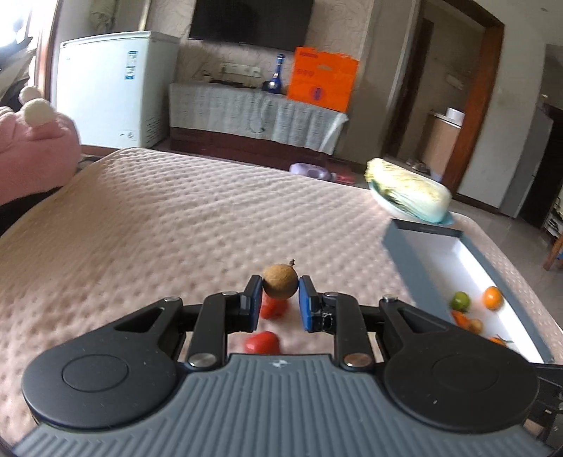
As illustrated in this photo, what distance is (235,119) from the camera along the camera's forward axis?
1678 mm

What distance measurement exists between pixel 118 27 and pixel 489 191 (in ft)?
13.76

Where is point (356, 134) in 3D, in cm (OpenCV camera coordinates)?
(64.7, -72.9, 207.9)

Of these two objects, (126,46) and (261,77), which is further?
(261,77)

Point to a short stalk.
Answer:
[292,262]

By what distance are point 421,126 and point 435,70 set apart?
2.800 feet

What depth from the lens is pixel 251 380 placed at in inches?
2.04

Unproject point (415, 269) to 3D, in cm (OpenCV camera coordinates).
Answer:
(17.2, 6.4, 30.1)

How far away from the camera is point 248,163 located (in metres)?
1.83

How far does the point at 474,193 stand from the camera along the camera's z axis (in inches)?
92.47

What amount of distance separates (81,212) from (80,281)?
0.461 feet

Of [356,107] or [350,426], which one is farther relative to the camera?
[356,107]

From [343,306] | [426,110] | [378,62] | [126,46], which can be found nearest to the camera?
[343,306]

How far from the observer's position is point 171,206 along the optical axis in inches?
14.22

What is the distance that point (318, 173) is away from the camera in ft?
5.68

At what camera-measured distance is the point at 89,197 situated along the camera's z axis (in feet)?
1.08

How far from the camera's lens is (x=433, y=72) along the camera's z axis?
2685mm

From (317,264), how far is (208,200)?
19.6 centimetres
